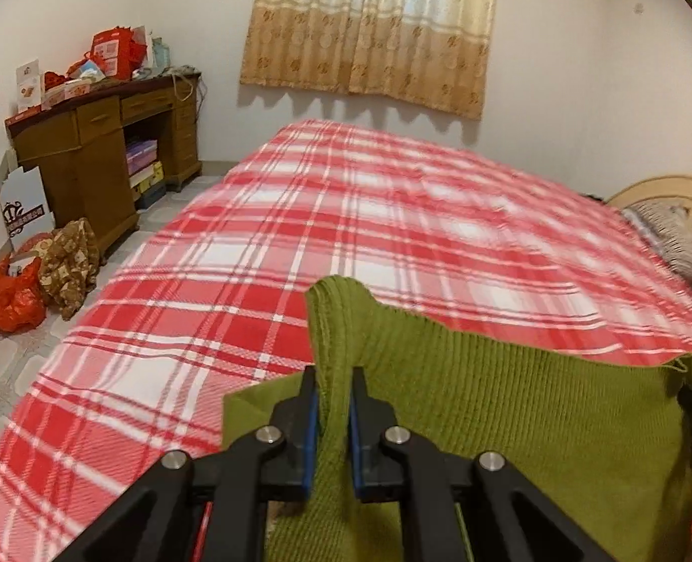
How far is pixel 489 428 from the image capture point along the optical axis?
13.1 centimetres

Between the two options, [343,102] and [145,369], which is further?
[343,102]

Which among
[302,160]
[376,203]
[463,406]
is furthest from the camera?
[302,160]

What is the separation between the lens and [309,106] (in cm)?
177.0

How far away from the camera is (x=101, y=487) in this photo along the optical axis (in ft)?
0.352

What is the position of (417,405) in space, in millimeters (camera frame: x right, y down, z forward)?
(34, 58, 133)

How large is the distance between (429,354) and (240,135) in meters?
2.184

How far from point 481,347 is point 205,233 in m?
0.326

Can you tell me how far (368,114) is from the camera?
1795mm

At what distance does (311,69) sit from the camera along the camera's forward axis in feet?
5.124

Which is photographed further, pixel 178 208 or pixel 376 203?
pixel 178 208

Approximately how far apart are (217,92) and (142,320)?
6.902 feet

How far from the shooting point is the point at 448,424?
0.132 meters

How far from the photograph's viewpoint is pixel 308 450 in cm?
7.0

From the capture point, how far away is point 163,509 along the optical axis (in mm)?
42

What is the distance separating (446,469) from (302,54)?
2.055 metres

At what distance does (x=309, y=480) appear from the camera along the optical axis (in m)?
0.062

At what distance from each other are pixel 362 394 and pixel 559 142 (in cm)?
250.2

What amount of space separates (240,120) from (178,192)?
0.655 meters

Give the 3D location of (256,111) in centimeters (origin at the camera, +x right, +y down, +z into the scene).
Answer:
(-58.9, -115.7, 179.0)

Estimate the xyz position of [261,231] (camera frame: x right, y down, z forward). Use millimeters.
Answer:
(-101, -61, 356)

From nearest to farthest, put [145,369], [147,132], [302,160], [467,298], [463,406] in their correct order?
1. [463,406]
2. [145,369]
3. [467,298]
4. [302,160]
5. [147,132]
